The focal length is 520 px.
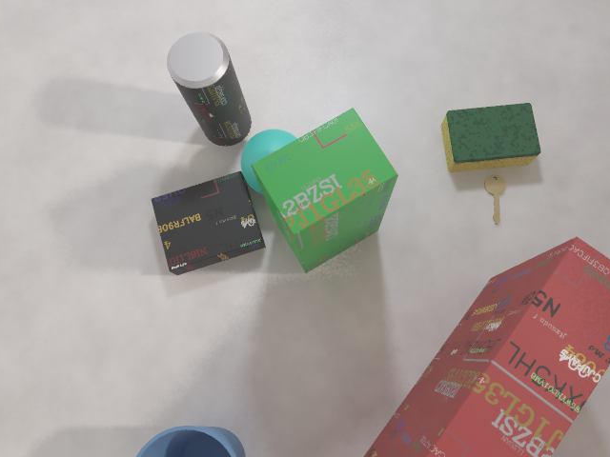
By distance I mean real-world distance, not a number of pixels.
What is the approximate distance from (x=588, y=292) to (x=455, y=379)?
10.7 centimetres

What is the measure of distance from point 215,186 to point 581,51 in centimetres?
42.5

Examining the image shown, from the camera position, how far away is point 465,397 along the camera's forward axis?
0.313 meters

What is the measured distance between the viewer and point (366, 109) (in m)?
0.565

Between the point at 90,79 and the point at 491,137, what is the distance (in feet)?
1.442

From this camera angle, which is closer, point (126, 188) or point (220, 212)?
point (220, 212)

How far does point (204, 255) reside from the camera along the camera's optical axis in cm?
50.6

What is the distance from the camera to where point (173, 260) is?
50.7 centimetres

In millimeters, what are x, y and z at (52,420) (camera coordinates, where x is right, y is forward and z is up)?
(-242, 506, -184)

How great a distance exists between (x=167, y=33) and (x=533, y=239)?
1.507 ft

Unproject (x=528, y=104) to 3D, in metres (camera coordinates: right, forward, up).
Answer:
(0.225, 0.520, 0.125)

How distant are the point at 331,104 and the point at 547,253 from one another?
289 mm

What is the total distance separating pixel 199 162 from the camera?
0.561 m

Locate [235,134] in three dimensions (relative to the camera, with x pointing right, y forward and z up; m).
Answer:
(-0.071, 0.539, 0.097)

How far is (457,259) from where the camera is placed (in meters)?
0.522

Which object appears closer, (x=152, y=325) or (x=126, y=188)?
(x=152, y=325)

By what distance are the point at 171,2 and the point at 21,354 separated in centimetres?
41.6

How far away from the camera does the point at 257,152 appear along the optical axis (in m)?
0.491

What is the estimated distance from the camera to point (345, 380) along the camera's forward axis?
500mm

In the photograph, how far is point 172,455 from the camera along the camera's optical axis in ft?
1.520
